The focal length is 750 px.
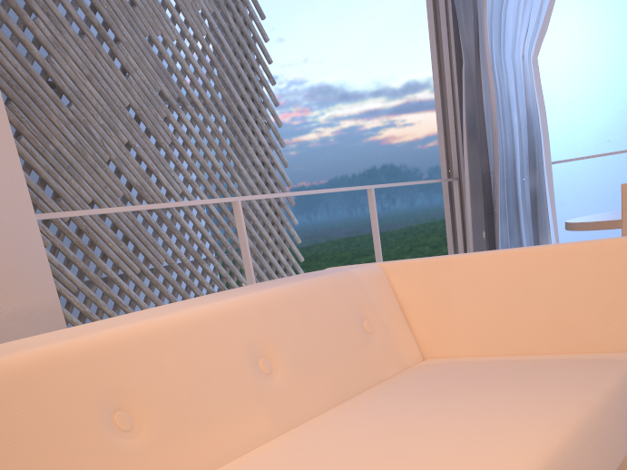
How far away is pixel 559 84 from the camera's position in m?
8.61

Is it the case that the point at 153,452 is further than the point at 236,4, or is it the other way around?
the point at 236,4

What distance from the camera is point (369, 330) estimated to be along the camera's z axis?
1079mm

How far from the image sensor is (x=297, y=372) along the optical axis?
0.91 m

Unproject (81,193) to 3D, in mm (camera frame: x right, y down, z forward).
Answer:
(-972, -141, 3504)

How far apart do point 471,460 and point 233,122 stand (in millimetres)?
4142

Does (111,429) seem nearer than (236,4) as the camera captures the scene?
Yes

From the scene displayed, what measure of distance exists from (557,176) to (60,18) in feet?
20.4

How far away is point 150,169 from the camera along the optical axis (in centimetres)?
396

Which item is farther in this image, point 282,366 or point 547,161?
point 547,161

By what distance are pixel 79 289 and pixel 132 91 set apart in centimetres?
100

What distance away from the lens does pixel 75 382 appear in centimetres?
68

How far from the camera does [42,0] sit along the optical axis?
3.54 meters

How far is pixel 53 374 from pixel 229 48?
13.8 feet

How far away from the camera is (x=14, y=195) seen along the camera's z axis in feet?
3.67

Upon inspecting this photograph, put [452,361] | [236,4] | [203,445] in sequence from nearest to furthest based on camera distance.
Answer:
[203,445] < [452,361] < [236,4]

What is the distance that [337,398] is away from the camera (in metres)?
0.95

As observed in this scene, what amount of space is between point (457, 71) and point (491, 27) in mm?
145

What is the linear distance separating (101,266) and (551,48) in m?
6.42

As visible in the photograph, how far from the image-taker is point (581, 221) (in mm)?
1738

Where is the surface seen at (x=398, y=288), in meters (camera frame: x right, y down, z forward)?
(0.13, 0.08, 1.18)

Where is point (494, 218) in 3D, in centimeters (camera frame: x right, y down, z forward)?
(58, -5, 255)

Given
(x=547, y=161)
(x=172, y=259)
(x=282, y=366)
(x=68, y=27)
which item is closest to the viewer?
(x=282, y=366)
